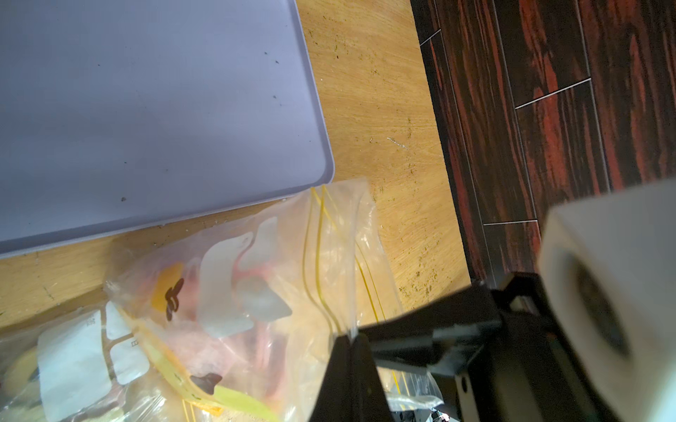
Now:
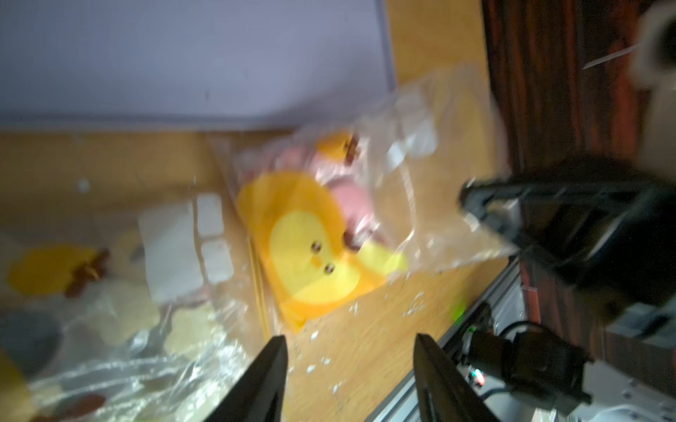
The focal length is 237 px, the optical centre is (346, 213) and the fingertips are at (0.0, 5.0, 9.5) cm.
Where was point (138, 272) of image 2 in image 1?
[35, 393]
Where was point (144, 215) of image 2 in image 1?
[45, 334]
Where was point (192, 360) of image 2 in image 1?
out of view
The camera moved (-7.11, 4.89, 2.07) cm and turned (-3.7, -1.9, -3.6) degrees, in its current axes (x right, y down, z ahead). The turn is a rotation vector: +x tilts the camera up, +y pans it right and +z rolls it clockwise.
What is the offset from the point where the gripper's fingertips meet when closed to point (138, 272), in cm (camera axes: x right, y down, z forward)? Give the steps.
Match in image 1: (35, 393)
Lens distortion: small
Corrected for the turn = (35, 393) rotated by (3.7, 1.9, 3.6) degrees = (58, 346)
Parallax in x = 58 - 138 = -80 px
Pixels from centre = 58 - 346 = -288 px
Depth = (focal length * move right - pixels from centre * move ahead) / parallax = (237 * (-7.11) - (-288) * 2.07) / (-80) = (-1685.07 - (-596.16)) / (-80) = -1088.91 / (-80) = 13.6 cm
Right of the camera: about -12.0 cm
Down from the camera: about 3.2 cm
From the fingertips = (right, down, depth) - fingertips = (-12.0, 3.2, 13.6) - (0.0, 5.0, 9.5) = (-12.0, -1.8, 4.1) cm
Between the fingers? no
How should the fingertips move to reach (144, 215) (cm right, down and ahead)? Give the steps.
Match in image 1: (45, 334)
Lens distortion: small, but non-square pixels can throw off triangulation
Estimated depth: about 14.3 cm
Right of the camera = (x - centre x) * depth / focal length = (144 - 346) * 14.3 / 237 = -12.2 cm
Down from the camera = (y - centre y) * depth / focal length = (215 - 213) * 14.3 / 237 = 0.1 cm
From the fingertips = (right, down, depth) - fingertips = (-12.2, 0.1, 14.3) - (0.0, 5.0, 9.5) = (-12.2, -4.9, 4.8) cm
Between the fingers? no
